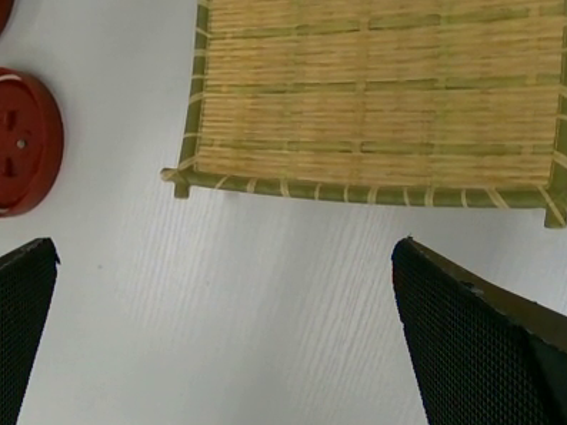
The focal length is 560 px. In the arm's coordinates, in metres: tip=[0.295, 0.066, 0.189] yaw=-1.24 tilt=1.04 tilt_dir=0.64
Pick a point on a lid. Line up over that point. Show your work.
Lid: at (3, 126)
Where the gripper would land: (371, 235)
Error right in the image ≈ -0.286 m
Error up in the image ≈ 0.081 m
Image right, in the arm's axes = (cos(yaw), sin(yaw)) = (cos(-1.24), sin(-1.24)) = (0.325, -0.946)
Image up, in the arm's axes = (-sin(yaw), cos(yaw)) = (0.946, 0.325)
Move = error right × image right + error up × image up = -0.286 × (0.325, -0.946) + 0.081 × (0.946, 0.325) = (-0.016, 0.297) m
Goal = tip + move = (0.295, 0.066) + (-0.016, 0.297) = (0.279, 0.363) m
Length of the move = √((-0.016)² + 0.297²) = 0.297 m
Lined up before the move (within 0.02 m)? 0.297 ≥ 0.02, so no
